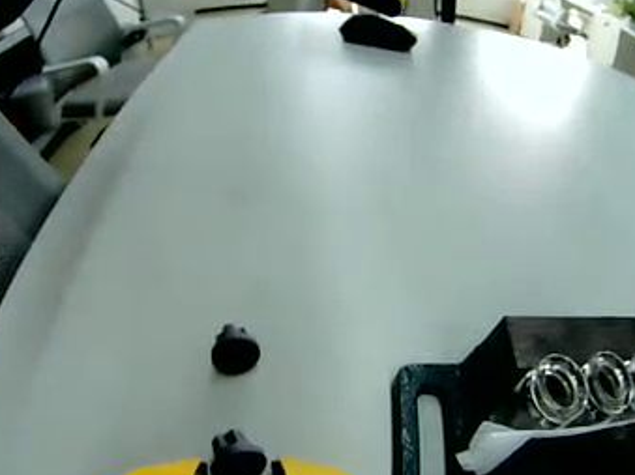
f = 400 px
the spot at pixel x=482, y=131 z distance from camera (metres): 0.300
sensor-to-spot at pixel x=98, y=298 distance (metres): 0.167
d(the spot at pixel x=167, y=449, the spot at pixel x=98, y=298) (metres): 0.085
closer one (the spot at pixel x=167, y=449, the spot at pixel x=510, y=217): spot at pixel x=167, y=449
which nearer the spot at pixel x=148, y=176 or the spot at pixel x=62, y=230: spot at pixel x=62, y=230
camera-to-spot at pixel x=210, y=431 distance (metres): 0.127
distance the spot at pixel x=148, y=176 to the spot at pixel x=510, y=217 (metres): 0.229
